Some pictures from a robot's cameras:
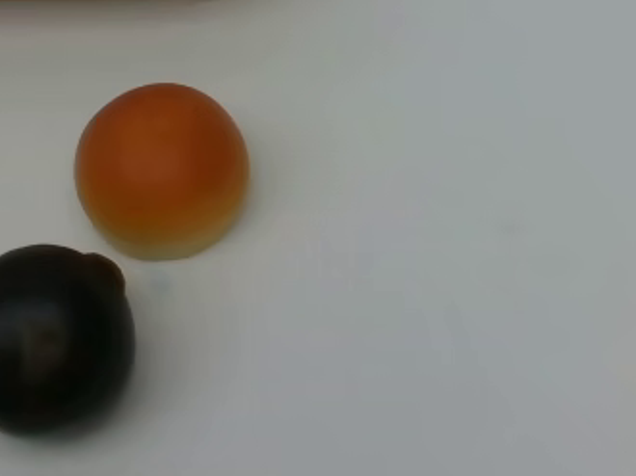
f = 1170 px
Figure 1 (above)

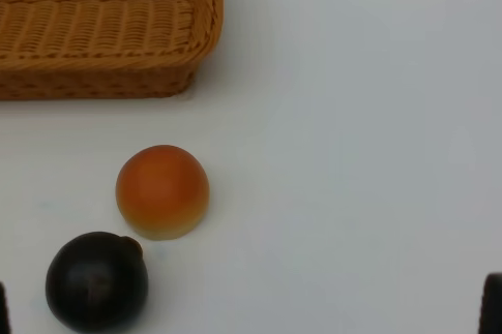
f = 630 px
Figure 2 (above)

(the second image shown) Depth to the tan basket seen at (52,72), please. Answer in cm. 50.1 centimeters
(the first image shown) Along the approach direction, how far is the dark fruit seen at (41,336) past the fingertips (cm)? 21.5 centimeters
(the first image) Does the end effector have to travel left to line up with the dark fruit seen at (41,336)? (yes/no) Yes
